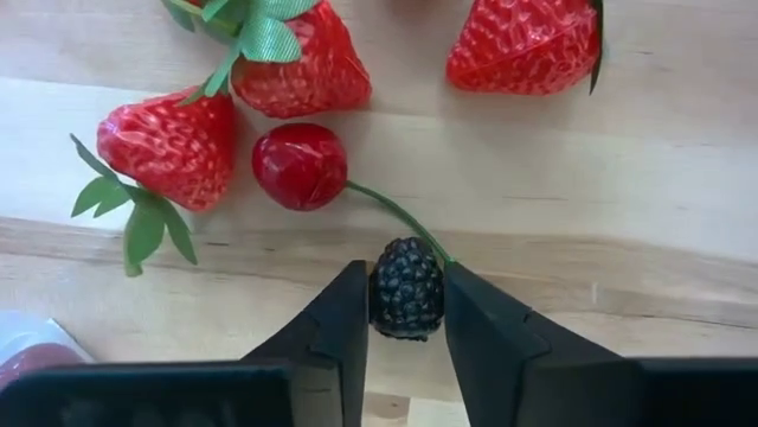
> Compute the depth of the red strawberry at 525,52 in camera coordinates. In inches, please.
3 in
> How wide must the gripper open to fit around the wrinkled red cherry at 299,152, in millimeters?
25 mm
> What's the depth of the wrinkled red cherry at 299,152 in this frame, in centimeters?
10 cm
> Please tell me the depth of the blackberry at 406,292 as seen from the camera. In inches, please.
4 in
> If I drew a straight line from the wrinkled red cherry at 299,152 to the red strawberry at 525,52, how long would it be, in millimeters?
57 mm
